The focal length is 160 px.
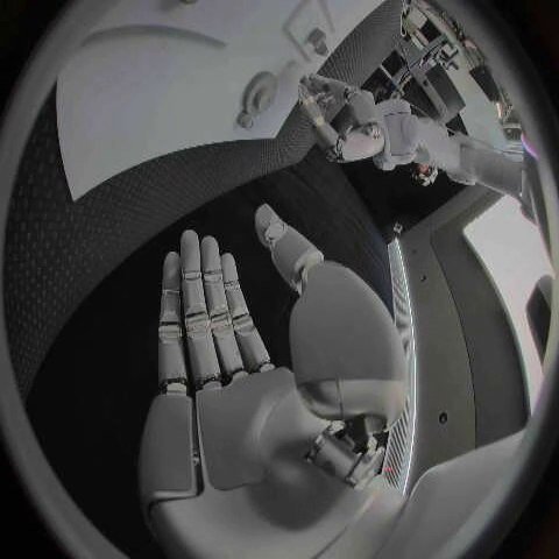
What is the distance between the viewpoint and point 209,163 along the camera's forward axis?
226mm

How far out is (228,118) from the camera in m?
0.172

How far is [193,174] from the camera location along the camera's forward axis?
0.213m

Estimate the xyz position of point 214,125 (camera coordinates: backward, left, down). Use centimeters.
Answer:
(-16.3, 8.1, -16.5)

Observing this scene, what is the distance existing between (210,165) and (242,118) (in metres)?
0.088

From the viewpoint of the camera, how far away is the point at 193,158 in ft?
0.620

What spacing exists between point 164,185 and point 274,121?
24.2cm

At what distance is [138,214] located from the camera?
160 mm

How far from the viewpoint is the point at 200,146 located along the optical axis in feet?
0.597

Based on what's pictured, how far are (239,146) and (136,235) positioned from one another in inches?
8.78

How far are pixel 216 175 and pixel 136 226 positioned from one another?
0.164 metres

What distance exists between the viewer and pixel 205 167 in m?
0.225

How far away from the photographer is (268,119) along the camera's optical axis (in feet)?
0.808

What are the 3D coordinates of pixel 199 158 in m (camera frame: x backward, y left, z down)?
(-0.200, 0.116, -0.148)

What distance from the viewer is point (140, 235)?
18.8 cm

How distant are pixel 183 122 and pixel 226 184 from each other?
8.21 inches

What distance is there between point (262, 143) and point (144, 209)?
11.06 inches

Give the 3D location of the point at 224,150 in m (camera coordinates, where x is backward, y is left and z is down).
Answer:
(-0.234, 0.090, -0.181)
